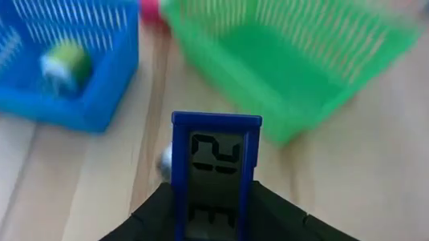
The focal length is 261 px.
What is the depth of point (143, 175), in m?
0.195
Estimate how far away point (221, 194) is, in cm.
9.5
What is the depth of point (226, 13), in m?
0.233
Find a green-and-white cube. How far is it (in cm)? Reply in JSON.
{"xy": [65, 65], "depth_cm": 21.1}
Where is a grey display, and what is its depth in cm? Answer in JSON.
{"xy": [216, 196], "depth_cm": 9.5}
